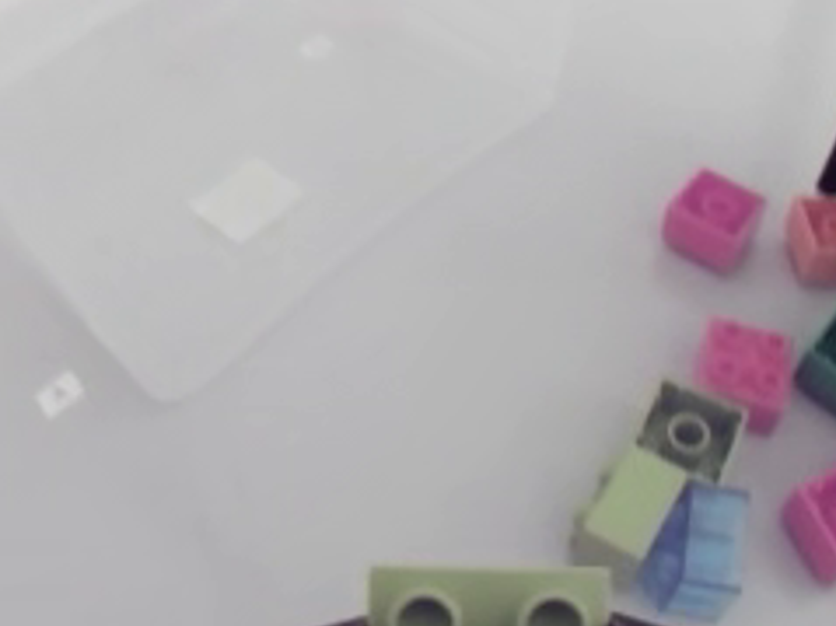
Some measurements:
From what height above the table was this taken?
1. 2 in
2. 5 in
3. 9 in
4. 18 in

3.

